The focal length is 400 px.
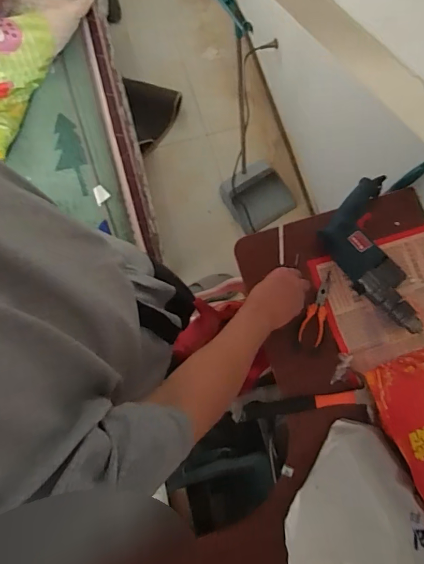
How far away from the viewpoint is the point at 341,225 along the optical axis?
2.322ft

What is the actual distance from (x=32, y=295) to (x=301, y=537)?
1.532 feet

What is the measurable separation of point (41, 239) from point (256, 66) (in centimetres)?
155.6

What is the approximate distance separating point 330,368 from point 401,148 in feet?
3.719

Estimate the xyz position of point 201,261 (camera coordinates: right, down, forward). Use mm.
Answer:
(-19, -82, 1597)

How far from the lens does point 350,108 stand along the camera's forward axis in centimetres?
149.7

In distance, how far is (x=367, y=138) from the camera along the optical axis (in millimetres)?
1502

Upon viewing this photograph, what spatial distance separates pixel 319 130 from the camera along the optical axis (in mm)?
1605

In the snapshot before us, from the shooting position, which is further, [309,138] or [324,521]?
[309,138]

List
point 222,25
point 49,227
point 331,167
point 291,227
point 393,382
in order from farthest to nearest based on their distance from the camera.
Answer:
point 222,25
point 331,167
point 291,227
point 393,382
point 49,227

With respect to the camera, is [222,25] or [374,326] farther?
[222,25]

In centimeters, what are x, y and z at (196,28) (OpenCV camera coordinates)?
(-4.3, -118.1, 188.2)

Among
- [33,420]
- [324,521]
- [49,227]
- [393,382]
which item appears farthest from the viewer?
[393,382]

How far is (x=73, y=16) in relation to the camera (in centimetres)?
127.7

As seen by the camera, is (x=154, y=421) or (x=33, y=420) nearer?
(x=33, y=420)

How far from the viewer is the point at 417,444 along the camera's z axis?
0.658 metres

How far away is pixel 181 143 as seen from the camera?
1726 mm

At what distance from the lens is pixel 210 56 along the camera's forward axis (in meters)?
1.850

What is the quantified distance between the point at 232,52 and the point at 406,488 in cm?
186.4

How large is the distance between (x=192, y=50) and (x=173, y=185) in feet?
2.368

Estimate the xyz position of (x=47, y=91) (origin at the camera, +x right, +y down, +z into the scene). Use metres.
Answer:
(-0.482, -0.591, 1.336)

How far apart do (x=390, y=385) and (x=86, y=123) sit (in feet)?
3.781

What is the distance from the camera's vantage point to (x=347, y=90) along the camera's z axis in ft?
4.842
